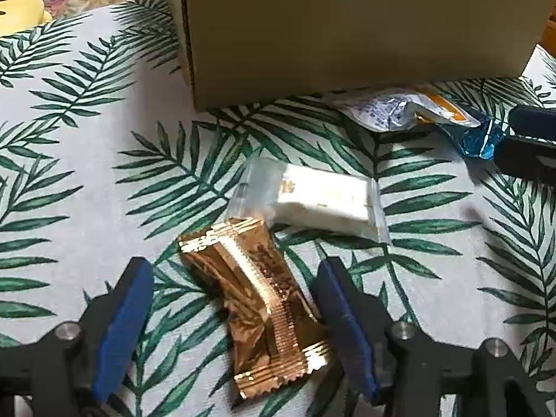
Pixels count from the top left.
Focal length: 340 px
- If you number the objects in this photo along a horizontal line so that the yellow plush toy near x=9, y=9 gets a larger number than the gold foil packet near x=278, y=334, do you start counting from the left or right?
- right
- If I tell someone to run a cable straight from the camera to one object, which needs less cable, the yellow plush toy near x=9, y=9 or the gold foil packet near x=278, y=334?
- the gold foil packet
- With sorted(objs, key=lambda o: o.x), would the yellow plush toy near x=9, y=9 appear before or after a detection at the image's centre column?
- before
